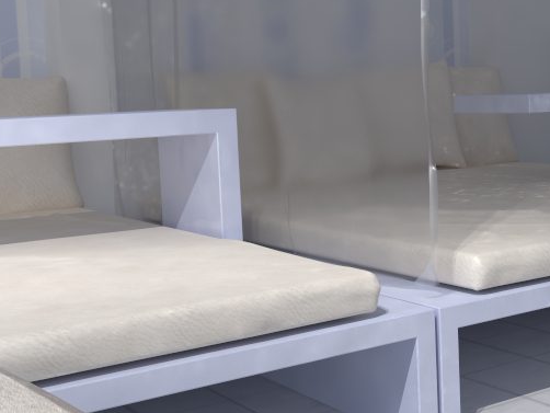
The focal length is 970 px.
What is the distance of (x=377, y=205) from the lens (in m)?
2.34

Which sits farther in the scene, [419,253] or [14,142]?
[14,142]

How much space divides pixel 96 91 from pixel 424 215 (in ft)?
6.45

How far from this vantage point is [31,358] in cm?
171

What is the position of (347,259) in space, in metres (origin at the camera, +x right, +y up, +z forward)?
(0.18, -0.13, 2.42)

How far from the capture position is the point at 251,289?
197cm

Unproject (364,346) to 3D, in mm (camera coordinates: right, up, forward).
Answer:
(188, -295, 2048)

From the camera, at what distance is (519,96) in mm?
3361

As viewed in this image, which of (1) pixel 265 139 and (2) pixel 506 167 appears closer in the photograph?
(1) pixel 265 139

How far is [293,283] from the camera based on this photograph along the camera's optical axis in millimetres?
2014

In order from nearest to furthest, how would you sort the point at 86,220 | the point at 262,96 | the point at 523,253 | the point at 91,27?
the point at 523,253
the point at 262,96
the point at 86,220
the point at 91,27

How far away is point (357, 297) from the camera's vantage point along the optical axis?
2.05m

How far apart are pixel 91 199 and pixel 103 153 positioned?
0.60ft

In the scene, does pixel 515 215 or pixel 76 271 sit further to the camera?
pixel 515 215

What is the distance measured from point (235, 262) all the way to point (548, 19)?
131 inches

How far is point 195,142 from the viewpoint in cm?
286

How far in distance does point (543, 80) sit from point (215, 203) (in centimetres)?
281

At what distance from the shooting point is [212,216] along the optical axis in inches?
111

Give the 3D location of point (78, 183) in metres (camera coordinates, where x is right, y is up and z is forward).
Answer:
(-0.74, 0.09, 3.82)

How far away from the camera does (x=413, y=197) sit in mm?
2229

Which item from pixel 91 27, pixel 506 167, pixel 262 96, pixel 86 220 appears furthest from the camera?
pixel 506 167

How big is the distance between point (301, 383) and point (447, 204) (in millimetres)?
907

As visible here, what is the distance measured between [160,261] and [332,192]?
0.46 meters
